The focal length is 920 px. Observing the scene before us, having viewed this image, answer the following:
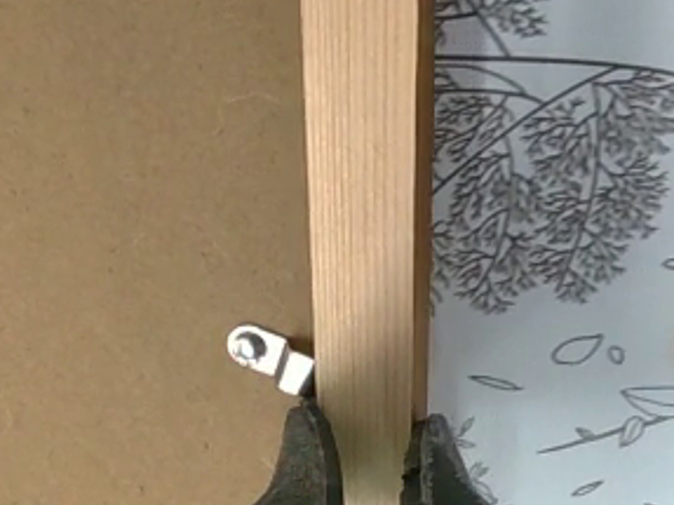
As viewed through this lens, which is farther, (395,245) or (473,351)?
(473,351)

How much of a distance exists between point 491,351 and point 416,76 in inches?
2.07

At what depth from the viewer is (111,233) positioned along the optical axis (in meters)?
0.153

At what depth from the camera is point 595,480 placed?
0.159 m

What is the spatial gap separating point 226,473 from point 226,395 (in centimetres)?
1.6

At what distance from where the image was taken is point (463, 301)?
15.1 centimetres

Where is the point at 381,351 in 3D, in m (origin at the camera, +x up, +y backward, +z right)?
(-0.014, -0.133, 0.007)

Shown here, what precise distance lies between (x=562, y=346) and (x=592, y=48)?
4.8cm

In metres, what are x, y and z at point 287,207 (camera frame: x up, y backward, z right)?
(0.007, -0.147, -0.008)

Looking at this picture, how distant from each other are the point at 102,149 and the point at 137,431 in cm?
5.0

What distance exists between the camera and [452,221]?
147 mm

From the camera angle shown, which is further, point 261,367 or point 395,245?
point 261,367

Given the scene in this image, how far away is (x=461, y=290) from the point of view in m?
0.151

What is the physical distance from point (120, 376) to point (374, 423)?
2.00 inches

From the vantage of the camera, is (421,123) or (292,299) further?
(292,299)

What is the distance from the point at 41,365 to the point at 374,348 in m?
0.065

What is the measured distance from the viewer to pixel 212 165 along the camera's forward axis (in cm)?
14.7

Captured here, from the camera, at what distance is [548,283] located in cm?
14.7

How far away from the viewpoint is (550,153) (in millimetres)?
140

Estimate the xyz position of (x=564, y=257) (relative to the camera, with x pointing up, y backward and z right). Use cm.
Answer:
(-0.1, -14.5, 3.6)

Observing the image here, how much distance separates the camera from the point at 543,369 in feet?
0.502
